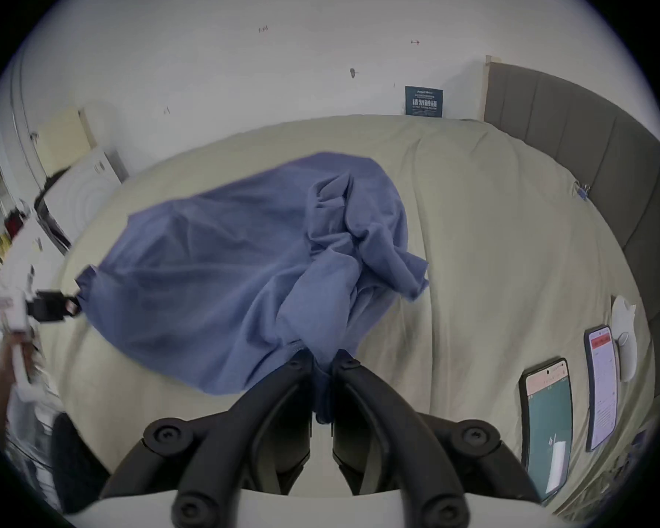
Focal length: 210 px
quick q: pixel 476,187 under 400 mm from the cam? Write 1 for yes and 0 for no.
1

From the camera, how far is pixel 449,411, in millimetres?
From the lens, pixel 449,411 is about 126 mm away.

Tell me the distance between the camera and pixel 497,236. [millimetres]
The camera depth at pixel 497,236 is 219 mm.

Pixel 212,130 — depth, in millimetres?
Pixel 212,130 is at a depth of 821 mm.

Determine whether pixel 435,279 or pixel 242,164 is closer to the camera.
Checking pixel 435,279 against pixel 242,164, the one with less depth is pixel 435,279.

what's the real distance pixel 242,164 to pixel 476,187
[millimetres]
The vector from pixel 242,164 to pixel 476,187 has a length of 515 mm.

